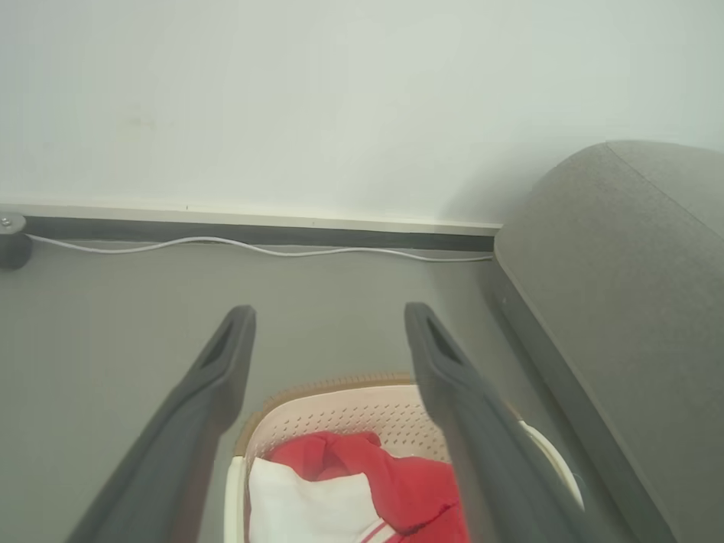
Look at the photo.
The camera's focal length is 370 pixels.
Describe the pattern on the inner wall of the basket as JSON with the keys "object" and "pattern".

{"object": "basket", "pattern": "rows of small holes"}

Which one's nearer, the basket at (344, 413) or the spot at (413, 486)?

the spot at (413, 486)

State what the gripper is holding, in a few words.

Nothing, it is empty.

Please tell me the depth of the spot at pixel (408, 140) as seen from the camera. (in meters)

about 0.620 meters

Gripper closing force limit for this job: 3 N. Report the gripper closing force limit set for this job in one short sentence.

The gripper closing force limit is 3 N.

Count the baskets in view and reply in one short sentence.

There is one basket in view.

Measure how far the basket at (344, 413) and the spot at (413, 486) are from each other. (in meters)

about 0.105 meters

